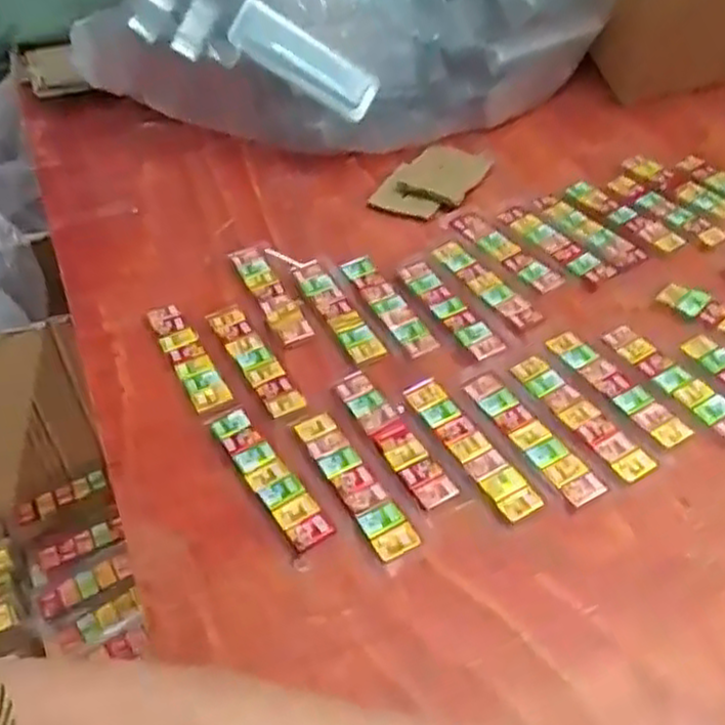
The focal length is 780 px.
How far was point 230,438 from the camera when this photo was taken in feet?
1.692

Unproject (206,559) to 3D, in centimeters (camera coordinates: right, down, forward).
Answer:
(-9.1, 11.5, 46.4)

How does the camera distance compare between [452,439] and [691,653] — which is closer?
[691,653]

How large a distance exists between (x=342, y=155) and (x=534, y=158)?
19.0cm

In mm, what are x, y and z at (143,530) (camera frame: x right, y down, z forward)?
(-132, 101, 480)

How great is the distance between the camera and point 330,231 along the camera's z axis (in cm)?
74.6

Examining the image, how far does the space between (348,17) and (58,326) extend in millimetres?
382

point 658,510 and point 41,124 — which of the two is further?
point 41,124

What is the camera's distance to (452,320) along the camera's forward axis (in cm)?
59.4

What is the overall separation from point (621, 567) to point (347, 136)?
1.589 feet

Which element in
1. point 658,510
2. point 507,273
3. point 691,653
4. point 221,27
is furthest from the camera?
point 221,27

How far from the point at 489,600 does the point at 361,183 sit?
43.4 centimetres

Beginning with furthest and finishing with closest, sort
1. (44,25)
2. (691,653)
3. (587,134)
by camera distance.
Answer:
1. (44,25)
2. (587,134)
3. (691,653)

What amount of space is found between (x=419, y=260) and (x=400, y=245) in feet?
0.214

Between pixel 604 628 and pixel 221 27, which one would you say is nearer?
pixel 604 628

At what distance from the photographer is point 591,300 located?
606mm

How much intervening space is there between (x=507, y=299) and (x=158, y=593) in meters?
0.328

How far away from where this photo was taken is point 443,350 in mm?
575

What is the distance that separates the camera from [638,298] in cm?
60.4

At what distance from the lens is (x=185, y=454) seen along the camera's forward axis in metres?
0.521

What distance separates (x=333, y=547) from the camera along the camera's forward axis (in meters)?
0.462

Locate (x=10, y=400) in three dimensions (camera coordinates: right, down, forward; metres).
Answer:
(-0.322, 0.035, 0.731)

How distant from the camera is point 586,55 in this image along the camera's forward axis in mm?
837
